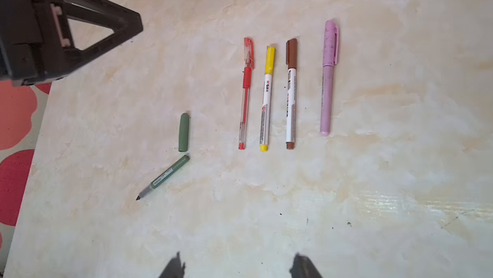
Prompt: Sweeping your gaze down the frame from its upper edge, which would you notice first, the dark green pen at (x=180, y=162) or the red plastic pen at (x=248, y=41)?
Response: The red plastic pen.

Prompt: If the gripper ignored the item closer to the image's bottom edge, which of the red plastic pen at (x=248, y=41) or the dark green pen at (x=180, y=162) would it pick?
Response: The red plastic pen.

